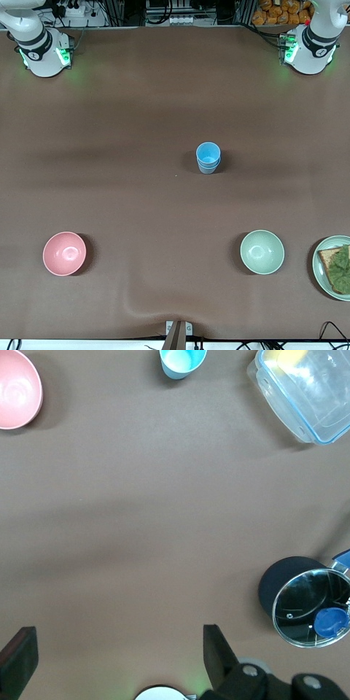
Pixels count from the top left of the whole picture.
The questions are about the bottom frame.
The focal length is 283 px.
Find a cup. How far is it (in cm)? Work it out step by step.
Position in the image: (182, 361)
Endpoints: (161, 365), (200, 365)
Size in the image = 200 - 161 = 39 px
Real size ≈ 6.6 cm
Depth = focal length × real size / size in the image = 283 × 6.6 / 39 = 47.9 cm
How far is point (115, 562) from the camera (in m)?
0.616
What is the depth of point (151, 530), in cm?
59.8
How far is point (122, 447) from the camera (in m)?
0.560
